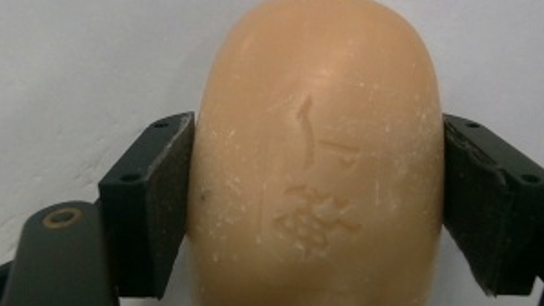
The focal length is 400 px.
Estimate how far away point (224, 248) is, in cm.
7.5
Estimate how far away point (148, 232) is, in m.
0.071
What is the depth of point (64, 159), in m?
0.109
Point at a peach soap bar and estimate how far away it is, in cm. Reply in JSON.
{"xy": [315, 192], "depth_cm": 7.4}
